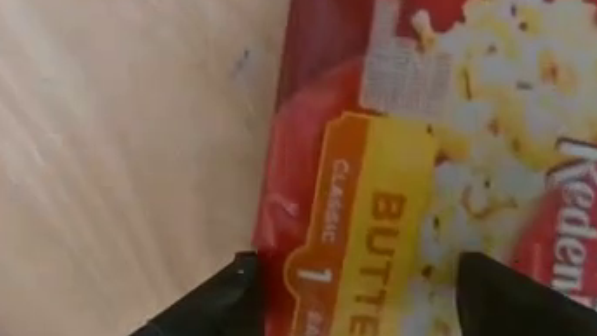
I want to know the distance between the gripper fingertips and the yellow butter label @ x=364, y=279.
4 mm
